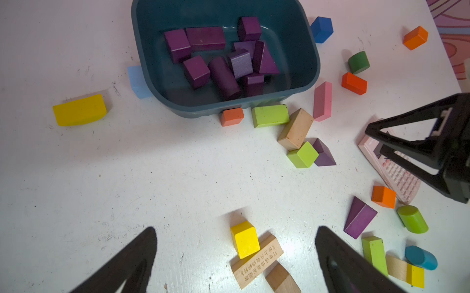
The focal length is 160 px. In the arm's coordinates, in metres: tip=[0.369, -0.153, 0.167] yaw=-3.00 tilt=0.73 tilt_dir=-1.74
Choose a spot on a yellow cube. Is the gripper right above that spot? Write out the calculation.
Yellow cube: at (243, 236)
Where the gripper would land: (208, 204)
Error right in the picture ≈ 0.043 m
Error up in the picture ≈ -0.035 m
Picture right, in the arm's axes = (cos(yaw), sin(yaw)) = (cos(-3.00), sin(-3.00)) = (-0.990, -0.141)
Picture up, in the arm's axes = (-sin(yaw), cos(yaw)) = (0.141, -0.990)
Move = error right × picture right + error up × picture up = 0.043 × (-0.990, -0.141) + (-0.035) × (0.141, -0.990) = (-0.048, 0.029) m
New position = tip + move = (0.369, -0.153) + (-0.048, 0.029) = (0.321, -0.124) m
Distance to move = √((-0.048)² + 0.029²) = 0.056 m
Lined up (within 0.02 m)? 0.056 ≥ 0.02, so no
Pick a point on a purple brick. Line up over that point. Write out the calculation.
Purple brick: at (178, 46)
Where the gripper would land: (208, 204)
Error right in the picture ≈ -0.052 m
Error up in the picture ≈ 0.204 m
Picture right, in the arm's axes = (cos(yaw), sin(yaw)) = (cos(-3.00), sin(-3.00)) = (-0.990, -0.141)
Picture up, in the arm's axes = (-sin(yaw), cos(yaw)) = (0.141, -0.990)
Move = error right × picture right + error up × picture up = -0.052 × (-0.990, -0.141) + 0.204 × (0.141, -0.990) = (0.080, -0.195) m
New position = tip + move = (0.369, -0.153) + (0.080, -0.195) = (0.449, -0.348) m
Distance to move = √(0.080² + (-0.195)²) = 0.211 m
Lined up already (within 0.02 m)? 0.211 ≥ 0.02, so no
